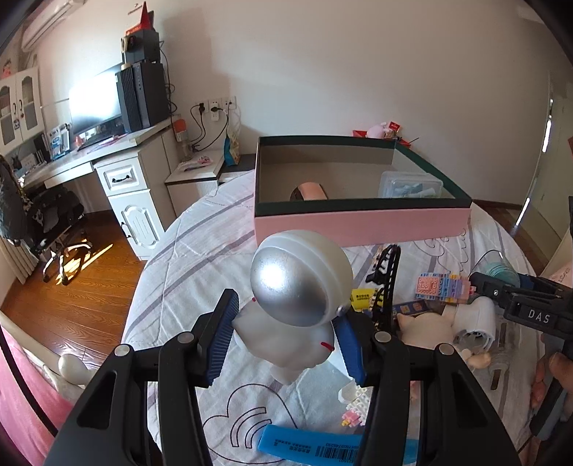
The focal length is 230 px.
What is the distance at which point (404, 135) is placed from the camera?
1.337 meters

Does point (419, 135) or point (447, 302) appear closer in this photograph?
point (447, 302)

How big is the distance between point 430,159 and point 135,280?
7.308ft

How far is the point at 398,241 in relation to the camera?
245 mm

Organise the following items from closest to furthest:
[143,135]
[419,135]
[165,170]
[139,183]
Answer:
[143,135] → [139,183] → [165,170] → [419,135]

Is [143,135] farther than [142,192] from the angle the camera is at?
No

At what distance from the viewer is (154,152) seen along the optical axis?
92.9 cm

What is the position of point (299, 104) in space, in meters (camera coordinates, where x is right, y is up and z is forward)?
(0.083, 0.782, 1.210)

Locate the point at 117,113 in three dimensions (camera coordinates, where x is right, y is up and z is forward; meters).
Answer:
(-1.030, 0.744, 0.942)

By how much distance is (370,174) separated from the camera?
387mm

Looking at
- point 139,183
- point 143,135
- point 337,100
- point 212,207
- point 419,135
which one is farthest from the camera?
point 419,135

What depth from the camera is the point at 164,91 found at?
98.0 centimetres

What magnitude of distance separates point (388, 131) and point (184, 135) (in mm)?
1217

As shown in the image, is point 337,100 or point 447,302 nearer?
point 447,302

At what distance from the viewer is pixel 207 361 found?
0.212ft

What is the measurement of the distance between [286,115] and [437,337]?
1388 millimetres

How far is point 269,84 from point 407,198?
125.8 cm

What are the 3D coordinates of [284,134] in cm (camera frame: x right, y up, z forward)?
(-0.9, 62.1, 132.5)

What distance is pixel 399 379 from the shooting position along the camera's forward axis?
0.052 meters

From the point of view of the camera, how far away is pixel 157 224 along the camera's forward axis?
1.039 meters

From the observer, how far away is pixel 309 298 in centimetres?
8.4

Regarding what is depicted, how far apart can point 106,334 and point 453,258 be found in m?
1.352

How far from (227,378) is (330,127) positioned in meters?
1.448
